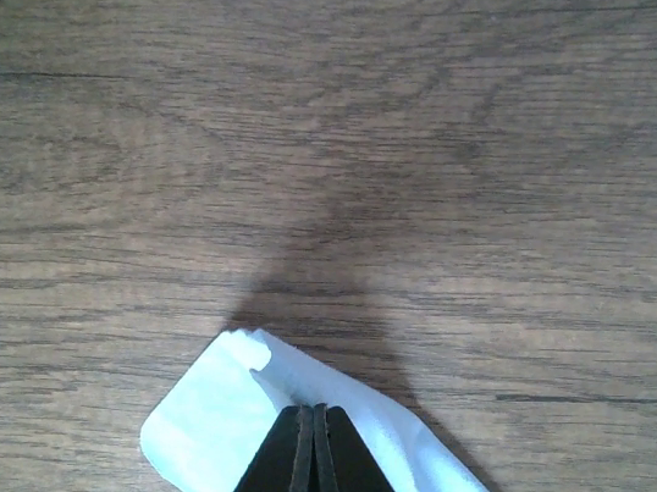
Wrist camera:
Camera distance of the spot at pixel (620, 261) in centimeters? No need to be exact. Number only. 14
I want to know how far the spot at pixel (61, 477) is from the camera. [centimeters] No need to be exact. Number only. 16
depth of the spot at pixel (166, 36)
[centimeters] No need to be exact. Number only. 14
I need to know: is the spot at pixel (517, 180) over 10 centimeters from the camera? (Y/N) Y
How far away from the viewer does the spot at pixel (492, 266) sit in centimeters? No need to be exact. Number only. 14
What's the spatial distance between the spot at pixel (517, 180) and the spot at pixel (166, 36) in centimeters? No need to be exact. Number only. 11
